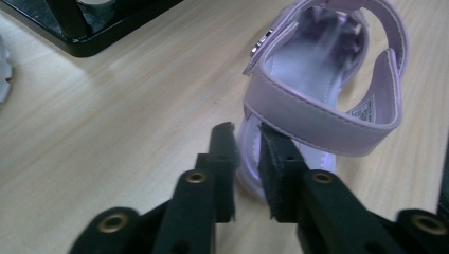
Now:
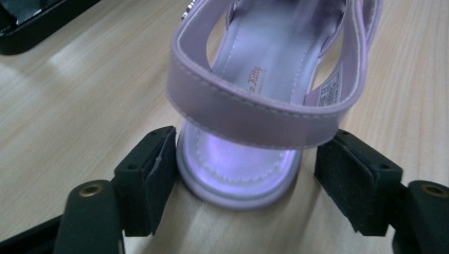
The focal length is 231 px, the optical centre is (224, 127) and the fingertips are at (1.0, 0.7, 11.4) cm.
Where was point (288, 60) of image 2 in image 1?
[317, 88]
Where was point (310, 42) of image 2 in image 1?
[332, 75]
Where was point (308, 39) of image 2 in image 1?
[330, 72]
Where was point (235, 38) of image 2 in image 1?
[272, 67]
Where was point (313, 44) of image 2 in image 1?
[335, 77]
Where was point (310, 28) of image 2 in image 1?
[331, 62]
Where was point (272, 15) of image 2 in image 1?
[299, 49]
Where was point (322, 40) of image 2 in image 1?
[342, 74]
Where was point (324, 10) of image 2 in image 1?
[342, 48]
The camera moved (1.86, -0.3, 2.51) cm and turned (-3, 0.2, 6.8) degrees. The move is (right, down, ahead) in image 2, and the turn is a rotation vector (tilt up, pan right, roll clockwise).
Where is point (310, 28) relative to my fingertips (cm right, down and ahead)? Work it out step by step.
Match in image 1: (331, 62)
Lens distortion: small
Corrected for the turn = (331, 62) rotated by (3, -0.2, -6.8) degrees = (323, 36)
Shift in x = 323 - 310 = 13 px
Pixels from centre = 323 - 224 = 99 px
Depth = (focal length * move right - pixels from centre * move ahead) / shift = (231 * 1.86 - 99 * 2.51) / 13 = (429.66 - 248.49) / 13 = 181.17 / 13 = 13.9 cm
Right of the camera = (x - centre x) * depth / focal length = (310 - 224) * 13.9 / 231 = 5.2 cm
Down from the camera = (y - centre y) * depth / focal length = (28 - 127) * 13.9 / 231 = -6.0 cm
From the fingertips = (right, down, depth) - fingertips = (5.2, -6.0, 13.9) - (1.0, 0.7, 11.4) = (4.2, -6.7, 2.5) cm
Between the fingers? no
